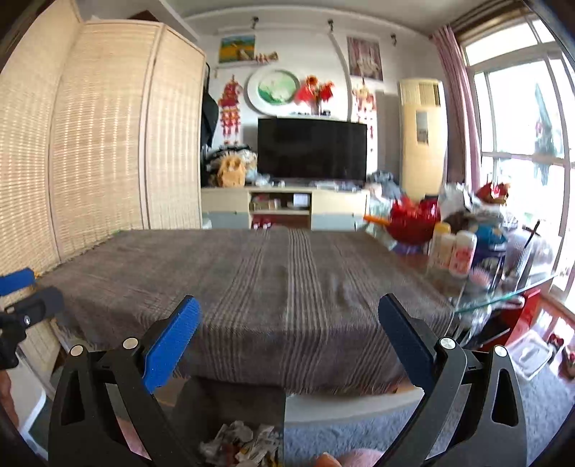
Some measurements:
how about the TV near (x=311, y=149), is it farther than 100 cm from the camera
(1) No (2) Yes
(2)

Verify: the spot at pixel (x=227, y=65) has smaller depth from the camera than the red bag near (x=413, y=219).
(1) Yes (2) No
(2)

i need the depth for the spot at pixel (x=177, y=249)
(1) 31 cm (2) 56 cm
(2)

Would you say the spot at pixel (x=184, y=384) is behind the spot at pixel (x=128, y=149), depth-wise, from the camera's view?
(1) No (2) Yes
(1)

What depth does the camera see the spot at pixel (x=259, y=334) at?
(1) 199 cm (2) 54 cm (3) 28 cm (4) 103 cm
(3)

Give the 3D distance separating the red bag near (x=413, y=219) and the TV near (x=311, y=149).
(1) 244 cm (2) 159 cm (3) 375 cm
(2)

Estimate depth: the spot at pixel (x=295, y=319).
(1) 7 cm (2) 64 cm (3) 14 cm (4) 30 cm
(4)

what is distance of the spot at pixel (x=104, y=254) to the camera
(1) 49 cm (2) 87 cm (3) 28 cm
(1)

